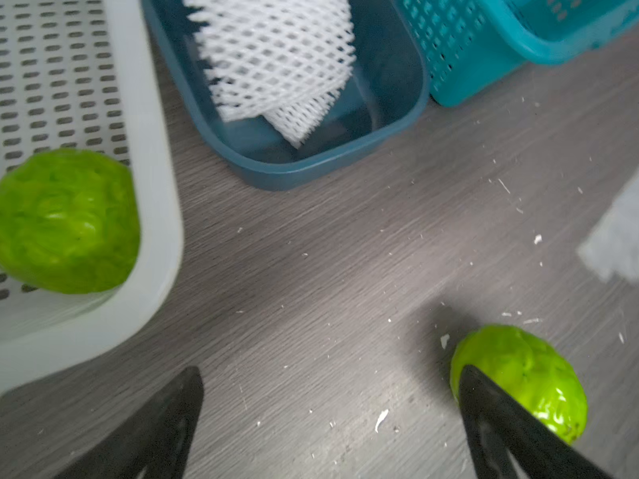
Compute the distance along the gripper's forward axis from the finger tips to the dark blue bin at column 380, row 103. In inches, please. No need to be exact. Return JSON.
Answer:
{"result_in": 8}
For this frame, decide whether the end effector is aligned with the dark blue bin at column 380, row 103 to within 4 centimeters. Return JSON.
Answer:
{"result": false}
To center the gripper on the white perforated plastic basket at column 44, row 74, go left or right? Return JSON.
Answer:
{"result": "left"}
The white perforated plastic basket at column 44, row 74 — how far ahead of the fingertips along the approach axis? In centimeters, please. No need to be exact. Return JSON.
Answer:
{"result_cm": 16}
